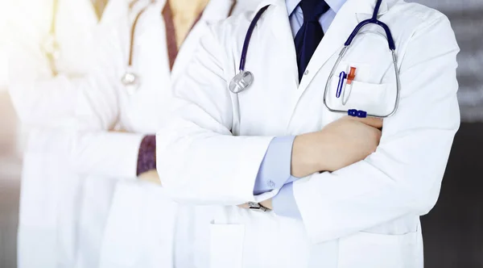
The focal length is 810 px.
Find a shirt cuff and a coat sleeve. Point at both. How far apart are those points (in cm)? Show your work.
Shirt cuff: at (275, 165), depth ≈ 138.5 cm
Coat sleeve: at (397, 148), depth ≈ 131.7 cm
Offset across the image ≈ 19.7 cm
Depth offset = 138.5 − 131.7 = 6.8 cm
Distance = √(offset across the image² + depth offset²) = √(19.7² + 6.8²) = 20.8 cm
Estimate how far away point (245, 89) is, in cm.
149.0
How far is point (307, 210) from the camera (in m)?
1.364
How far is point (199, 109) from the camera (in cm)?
146.4
